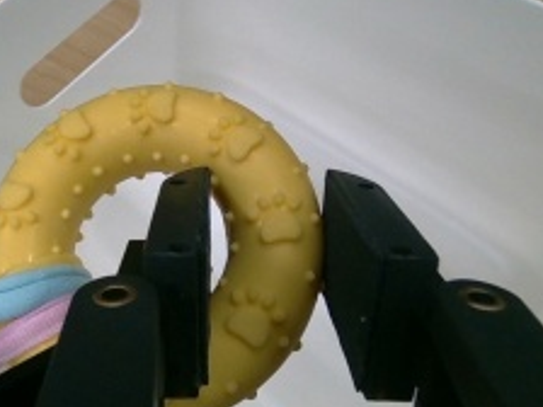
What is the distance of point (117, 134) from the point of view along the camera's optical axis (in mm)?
101

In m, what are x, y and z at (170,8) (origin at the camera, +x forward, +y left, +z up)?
(0.297, 0.058, 0.112)

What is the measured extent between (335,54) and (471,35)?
0.260 ft

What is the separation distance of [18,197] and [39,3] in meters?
0.175

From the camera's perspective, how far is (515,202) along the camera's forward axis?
0.274m

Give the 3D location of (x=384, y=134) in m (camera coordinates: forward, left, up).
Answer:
(0.307, -0.064, 0.040)

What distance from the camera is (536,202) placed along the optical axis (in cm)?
26.4

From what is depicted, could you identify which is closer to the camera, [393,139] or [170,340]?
[170,340]

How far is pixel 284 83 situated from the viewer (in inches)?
13.12

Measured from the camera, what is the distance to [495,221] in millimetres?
294

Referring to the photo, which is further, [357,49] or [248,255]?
[357,49]

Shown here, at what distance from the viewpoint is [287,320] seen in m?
0.095

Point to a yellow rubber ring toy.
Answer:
(110,165)

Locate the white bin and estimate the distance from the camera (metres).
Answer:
[464,61], 0.237 metres

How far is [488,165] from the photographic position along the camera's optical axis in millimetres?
271

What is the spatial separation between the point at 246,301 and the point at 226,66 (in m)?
0.271

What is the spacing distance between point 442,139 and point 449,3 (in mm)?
78

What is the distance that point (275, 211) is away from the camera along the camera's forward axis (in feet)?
0.322

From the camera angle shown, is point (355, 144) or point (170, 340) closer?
point (170, 340)
